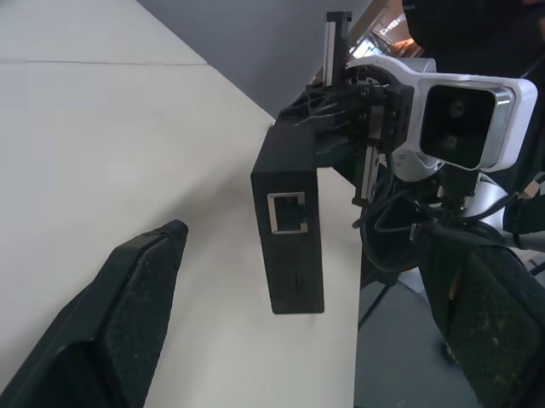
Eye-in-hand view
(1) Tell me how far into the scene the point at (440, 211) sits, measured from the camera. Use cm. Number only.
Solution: 33.3
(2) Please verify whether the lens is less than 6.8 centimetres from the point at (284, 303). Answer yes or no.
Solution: no
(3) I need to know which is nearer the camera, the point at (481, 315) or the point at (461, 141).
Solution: point at (481, 315)
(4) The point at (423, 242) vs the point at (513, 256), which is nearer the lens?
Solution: point at (513, 256)
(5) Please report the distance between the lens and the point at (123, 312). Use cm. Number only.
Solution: 6.2
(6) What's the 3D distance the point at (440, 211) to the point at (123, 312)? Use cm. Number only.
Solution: 33.3
